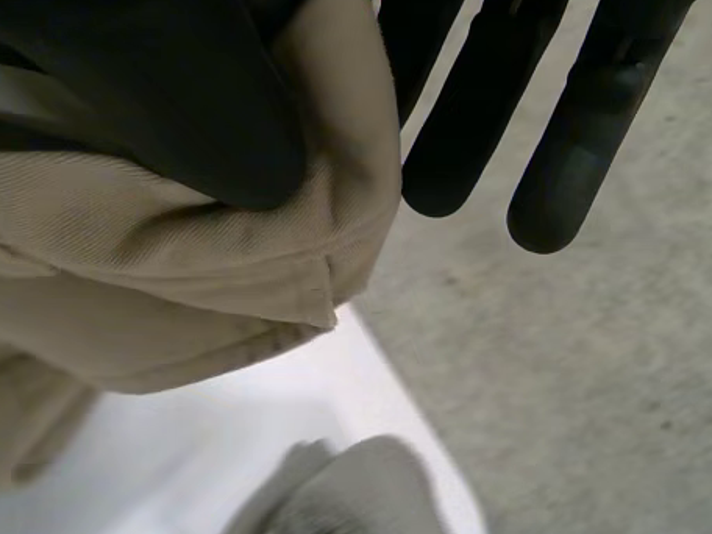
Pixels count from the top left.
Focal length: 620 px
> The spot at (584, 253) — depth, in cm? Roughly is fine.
About 61 cm.
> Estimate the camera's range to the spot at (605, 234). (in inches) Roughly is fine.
About 24 in.
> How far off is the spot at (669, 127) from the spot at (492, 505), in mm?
About 428 mm.
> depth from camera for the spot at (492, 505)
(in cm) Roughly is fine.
About 68 cm.
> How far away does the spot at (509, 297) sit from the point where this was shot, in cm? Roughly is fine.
About 63 cm.
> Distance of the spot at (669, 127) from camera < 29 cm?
No.
